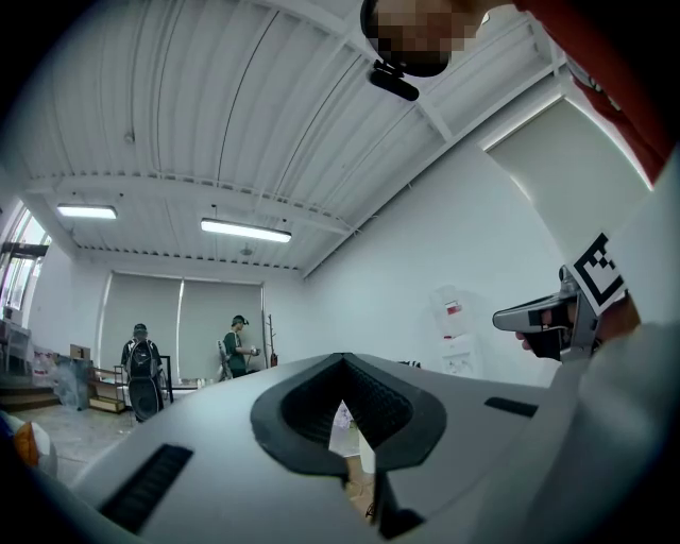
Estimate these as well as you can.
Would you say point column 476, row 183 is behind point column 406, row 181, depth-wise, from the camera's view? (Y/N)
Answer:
N.
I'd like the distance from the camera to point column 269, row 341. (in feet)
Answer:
10.6
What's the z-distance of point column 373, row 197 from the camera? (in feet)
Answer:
7.4
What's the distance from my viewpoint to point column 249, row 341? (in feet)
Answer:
10.0
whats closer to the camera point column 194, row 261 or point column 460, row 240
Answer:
point column 460, row 240
